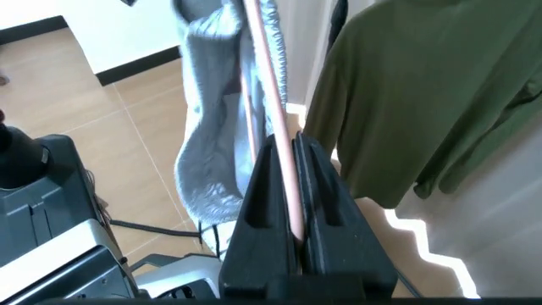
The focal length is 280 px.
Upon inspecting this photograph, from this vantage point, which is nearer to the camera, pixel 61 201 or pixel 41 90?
pixel 61 201

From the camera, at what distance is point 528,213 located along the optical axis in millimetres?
678

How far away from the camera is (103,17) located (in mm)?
1506

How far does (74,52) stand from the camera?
1.867 metres

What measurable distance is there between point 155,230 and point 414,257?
102.0 centimetres

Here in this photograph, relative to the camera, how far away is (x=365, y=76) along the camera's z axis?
49.5 cm

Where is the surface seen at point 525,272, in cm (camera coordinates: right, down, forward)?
(72.3, 33.6, 78.1)

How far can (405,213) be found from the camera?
1.043 meters

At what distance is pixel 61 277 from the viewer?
0.381 meters

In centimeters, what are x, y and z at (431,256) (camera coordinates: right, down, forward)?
(58.5, 37.2, 99.7)

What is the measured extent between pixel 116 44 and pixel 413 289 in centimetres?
192.8

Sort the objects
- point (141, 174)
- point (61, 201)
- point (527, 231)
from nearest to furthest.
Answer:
point (61, 201) → point (527, 231) → point (141, 174)

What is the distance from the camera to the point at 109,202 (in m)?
1.253

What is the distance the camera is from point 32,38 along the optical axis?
198.3 centimetres

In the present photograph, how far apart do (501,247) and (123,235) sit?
134.0cm

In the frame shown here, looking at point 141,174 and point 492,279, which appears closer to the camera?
point 492,279

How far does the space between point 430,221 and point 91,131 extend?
1.649m

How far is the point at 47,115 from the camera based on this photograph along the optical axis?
156.7 centimetres

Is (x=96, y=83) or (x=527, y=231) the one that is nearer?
(x=527, y=231)

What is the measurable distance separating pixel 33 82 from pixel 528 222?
96.46 inches

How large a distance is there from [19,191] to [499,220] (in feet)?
3.561

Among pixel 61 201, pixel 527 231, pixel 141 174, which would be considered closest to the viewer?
pixel 61 201

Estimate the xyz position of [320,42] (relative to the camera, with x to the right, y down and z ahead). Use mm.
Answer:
(188, -410, 1025)
